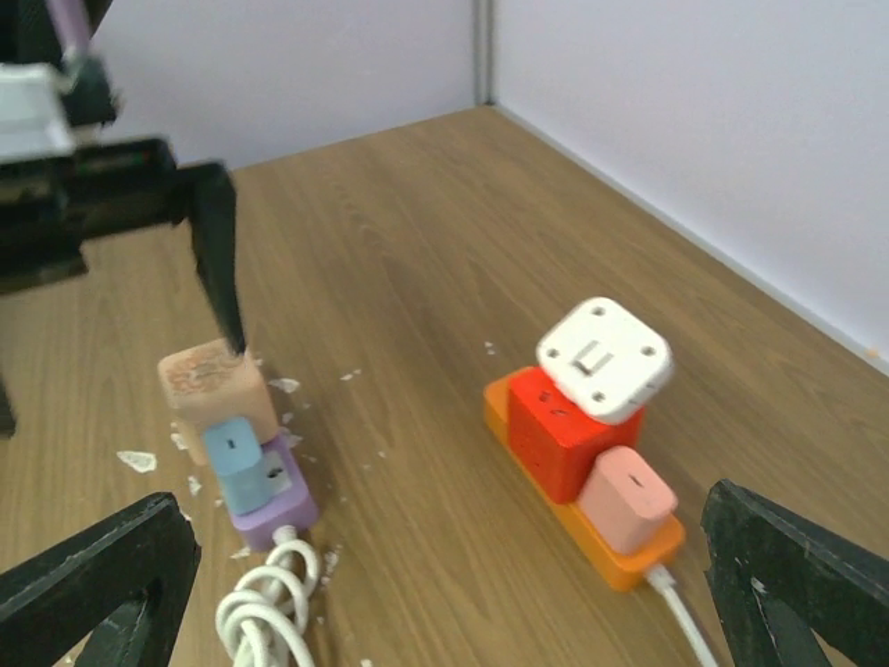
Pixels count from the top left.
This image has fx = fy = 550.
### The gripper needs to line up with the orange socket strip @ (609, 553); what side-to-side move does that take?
Right: 92 mm

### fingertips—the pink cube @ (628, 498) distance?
217 mm

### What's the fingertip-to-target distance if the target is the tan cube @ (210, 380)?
282 mm

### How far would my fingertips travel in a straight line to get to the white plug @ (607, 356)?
223 mm

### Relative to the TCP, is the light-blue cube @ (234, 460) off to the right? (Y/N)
N

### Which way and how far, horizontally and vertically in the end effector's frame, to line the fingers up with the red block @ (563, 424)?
Right: 64 mm / down: 104 mm

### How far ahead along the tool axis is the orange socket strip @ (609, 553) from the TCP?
151 mm

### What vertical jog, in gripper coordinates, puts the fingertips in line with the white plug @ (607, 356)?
Down: 71 mm

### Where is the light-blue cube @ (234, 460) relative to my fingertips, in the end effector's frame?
Left: 124 mm / down: 133 mm / forward: 179 mm

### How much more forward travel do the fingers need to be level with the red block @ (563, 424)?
175 mm

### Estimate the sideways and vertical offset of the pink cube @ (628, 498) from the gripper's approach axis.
Right: 95 mm / down: 130 mm

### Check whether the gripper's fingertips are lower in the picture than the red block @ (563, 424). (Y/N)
Y

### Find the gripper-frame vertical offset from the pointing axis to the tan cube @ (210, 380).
Down: 102 mm

